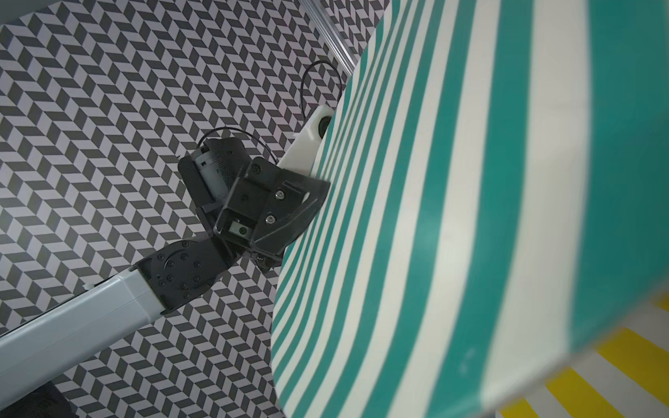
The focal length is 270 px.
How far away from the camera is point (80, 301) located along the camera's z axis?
0.285m

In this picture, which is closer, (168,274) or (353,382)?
(353,382)

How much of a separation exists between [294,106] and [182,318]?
0.508m

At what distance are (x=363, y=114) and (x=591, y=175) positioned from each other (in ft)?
0.456

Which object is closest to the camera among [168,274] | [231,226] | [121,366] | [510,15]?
[510,15]

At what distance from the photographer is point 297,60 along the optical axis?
2.246 ft

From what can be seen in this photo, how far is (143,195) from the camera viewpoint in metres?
0.571

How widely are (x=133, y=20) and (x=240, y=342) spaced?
2.126 ft

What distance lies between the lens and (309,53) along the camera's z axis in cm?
69.4

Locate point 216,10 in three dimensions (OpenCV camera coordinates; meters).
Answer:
(-0.250, -0.397, 0.627)

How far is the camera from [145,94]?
22.83 inches

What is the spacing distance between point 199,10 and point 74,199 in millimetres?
430

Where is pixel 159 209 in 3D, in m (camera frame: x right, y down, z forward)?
(-0.357, 0.003, 0.581)

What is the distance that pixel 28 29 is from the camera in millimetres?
530

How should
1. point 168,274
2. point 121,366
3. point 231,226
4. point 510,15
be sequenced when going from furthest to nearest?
point 121,366 → point 168,274 → point 231,226 → point 510,15

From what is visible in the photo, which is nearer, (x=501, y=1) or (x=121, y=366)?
(x=501, y=1)

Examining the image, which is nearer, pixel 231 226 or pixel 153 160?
pixel 231 226

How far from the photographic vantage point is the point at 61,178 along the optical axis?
1.751ft

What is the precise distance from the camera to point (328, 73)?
0.712 metres

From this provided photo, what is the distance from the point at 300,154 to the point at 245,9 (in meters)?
0.558

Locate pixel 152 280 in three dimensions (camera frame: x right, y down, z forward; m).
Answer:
(-0.187, 0.070, 0.288)

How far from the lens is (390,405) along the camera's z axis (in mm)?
64

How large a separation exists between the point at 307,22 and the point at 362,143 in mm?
670
